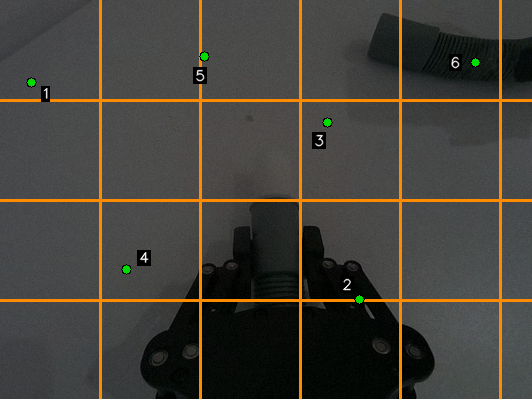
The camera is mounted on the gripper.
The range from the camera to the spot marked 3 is 209 mm.
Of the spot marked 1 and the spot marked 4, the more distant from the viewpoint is the spot marked 1.
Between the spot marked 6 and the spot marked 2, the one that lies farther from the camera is the spot marked 6.
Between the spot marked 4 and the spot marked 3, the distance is 146 mm.
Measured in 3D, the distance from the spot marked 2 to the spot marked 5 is 192 mm.
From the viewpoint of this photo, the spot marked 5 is 230 mm away.
